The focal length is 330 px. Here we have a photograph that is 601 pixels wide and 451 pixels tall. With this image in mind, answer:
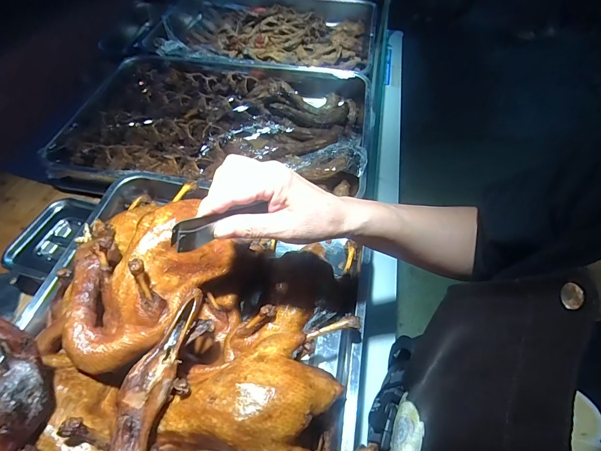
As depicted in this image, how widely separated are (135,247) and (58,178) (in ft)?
1.474

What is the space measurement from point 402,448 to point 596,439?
0.141 meters

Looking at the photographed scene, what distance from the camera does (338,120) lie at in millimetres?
685

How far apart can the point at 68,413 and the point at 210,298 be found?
0.157m

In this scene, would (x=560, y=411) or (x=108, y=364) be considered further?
(x=108, y=364)

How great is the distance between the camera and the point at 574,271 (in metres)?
0.185

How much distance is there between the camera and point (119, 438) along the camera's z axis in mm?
258

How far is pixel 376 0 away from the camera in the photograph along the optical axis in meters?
1.043

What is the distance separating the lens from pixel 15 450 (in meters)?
0.241

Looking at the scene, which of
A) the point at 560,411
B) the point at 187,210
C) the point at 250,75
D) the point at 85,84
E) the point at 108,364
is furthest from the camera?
the point at 85,84

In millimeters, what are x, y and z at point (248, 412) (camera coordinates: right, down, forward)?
(-41, 149, 266)

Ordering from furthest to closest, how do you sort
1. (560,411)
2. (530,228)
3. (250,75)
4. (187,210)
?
1. (250,75)
2. (187,210)
3. (530,228)
4. (560,411)

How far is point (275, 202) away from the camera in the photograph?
26.0 centimetres

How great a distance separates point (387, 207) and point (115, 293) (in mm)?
267

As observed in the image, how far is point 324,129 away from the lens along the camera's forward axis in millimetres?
679

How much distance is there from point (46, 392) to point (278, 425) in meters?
0.183

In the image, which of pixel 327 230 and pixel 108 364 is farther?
pixel 108 364

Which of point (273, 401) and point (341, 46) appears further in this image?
point (341, 46)

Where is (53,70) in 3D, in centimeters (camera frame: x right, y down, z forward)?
(-74.5, -46.9, 100.5)

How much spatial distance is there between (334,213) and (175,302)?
0.181 m

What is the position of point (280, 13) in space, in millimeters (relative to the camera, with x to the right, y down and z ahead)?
(-62, -656, 1030)

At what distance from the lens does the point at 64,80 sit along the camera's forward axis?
1027mm

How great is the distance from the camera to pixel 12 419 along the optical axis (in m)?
0.240
